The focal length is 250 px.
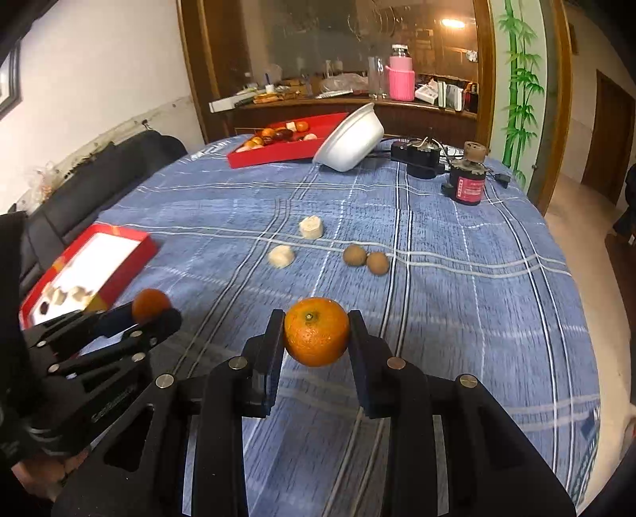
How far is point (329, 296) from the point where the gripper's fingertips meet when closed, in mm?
84

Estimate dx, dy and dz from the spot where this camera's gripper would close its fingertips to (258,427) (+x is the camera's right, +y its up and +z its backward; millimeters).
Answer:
(-39, -75, -3)

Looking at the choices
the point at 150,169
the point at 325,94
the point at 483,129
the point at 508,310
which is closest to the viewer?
the point at 508,310

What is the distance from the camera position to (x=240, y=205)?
34.8 centimetres

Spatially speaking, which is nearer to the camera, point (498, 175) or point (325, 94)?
point (498, 175)

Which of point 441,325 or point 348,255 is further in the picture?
point 348,255

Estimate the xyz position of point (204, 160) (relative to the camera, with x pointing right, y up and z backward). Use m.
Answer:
(-0.288, 0.257, -0.555)

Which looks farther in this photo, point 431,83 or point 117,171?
point 117,171

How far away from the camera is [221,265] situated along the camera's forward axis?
0.258m

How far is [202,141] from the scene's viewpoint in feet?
4.675

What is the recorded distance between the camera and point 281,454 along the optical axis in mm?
117

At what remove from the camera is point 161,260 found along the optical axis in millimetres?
278

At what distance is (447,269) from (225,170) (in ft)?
1.540

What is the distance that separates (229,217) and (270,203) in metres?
0.062

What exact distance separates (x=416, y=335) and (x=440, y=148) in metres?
0.324

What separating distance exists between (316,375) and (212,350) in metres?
0.090

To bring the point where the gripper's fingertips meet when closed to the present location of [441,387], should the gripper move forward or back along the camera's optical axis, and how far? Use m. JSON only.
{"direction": "back", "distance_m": 0.065}

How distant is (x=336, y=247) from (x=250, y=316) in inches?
4.52

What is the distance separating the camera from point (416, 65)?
1.917 feet

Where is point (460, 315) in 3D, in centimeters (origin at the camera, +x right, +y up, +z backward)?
(12.3, -4.8, -17.6)

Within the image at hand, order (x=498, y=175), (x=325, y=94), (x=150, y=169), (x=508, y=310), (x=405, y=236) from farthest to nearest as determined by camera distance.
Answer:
(x=150, y=169)
(x=325, y=94)
(x=498, y=175)
(x=405, y=236)
(x=508, y=310)

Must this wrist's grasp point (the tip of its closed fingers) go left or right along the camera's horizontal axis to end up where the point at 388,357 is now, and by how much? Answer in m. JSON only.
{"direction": "right", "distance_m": 0.025}

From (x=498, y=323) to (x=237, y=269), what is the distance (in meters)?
0.260

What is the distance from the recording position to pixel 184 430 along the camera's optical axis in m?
0.053

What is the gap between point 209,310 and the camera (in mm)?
212

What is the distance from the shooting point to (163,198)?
0.424m

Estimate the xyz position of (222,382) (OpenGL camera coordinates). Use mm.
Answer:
(-29, -38, -65)
